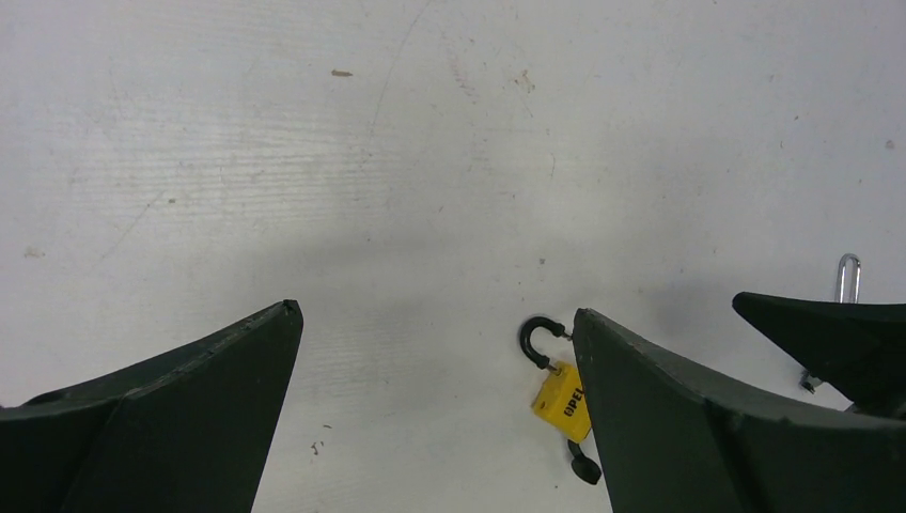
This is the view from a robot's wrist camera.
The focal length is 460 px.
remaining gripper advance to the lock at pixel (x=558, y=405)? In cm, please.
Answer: 4.9 cm
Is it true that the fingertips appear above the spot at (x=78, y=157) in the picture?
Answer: no
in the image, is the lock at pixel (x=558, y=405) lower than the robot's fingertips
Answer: yes
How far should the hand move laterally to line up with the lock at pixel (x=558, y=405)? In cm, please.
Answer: right 8.1 cm
